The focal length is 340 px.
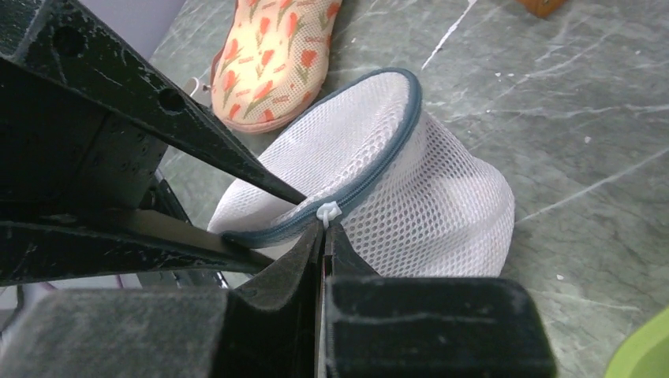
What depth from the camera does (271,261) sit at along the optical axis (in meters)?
0.165

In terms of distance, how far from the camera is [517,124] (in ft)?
0.957

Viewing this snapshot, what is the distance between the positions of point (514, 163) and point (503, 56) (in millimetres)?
103

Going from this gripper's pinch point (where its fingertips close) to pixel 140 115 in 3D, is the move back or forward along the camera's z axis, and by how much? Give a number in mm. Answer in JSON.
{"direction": "back", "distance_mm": 39}

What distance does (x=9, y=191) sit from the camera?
0.339 feet

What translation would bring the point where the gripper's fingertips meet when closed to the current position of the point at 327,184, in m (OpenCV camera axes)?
(0.000, -0.020, 0.006)

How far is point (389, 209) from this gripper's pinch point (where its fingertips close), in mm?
31

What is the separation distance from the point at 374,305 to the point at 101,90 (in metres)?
0.107

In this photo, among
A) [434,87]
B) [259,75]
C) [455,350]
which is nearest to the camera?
[455,350]

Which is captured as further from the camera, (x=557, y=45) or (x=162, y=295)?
(x=557, y=45)

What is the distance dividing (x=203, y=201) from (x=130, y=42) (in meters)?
0.384

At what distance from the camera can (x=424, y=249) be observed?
0.167 metres

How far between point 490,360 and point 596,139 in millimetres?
300

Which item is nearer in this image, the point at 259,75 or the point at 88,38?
the point at 88,38

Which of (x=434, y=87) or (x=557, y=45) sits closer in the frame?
(x=557, y=45)

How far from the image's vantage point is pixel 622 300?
0.232 m

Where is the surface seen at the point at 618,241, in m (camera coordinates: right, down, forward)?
(0.197, 0.038, 0.240)

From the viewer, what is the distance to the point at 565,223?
0.849 ft

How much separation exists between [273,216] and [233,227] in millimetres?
22

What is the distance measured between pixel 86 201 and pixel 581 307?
0.305m

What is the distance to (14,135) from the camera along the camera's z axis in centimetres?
9.8

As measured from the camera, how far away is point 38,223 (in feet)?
0.316

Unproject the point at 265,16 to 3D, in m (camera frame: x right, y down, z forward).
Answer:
(-0.094, -0.214, 0.424)

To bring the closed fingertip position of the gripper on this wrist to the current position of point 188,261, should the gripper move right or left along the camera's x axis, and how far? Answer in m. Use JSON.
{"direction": "left", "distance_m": 0.054}

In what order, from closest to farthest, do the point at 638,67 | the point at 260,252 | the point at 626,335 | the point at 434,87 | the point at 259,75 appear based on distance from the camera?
the point at 260,252 → the point at 626,335 → the point at 638,67 → the point at 434,87 → the point at 259,75

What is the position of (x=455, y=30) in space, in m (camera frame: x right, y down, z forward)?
(0.115, -0.157, 0.340)

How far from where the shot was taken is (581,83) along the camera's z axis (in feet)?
0.899
